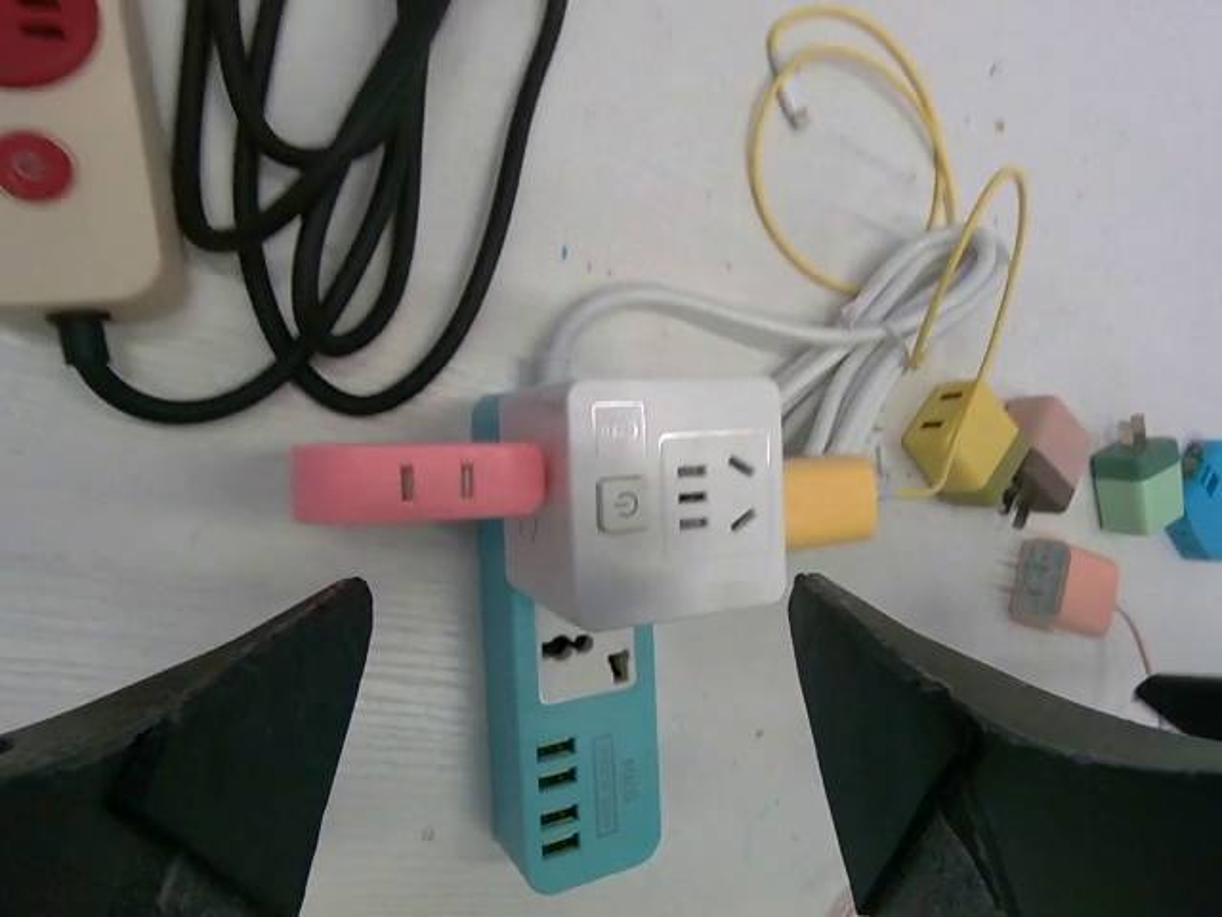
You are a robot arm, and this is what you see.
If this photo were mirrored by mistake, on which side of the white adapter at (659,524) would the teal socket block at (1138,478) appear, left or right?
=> left
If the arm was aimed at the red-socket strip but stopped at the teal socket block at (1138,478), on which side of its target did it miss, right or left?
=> right
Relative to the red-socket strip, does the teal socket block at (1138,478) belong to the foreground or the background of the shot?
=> the background
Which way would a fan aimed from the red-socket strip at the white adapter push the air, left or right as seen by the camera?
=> right
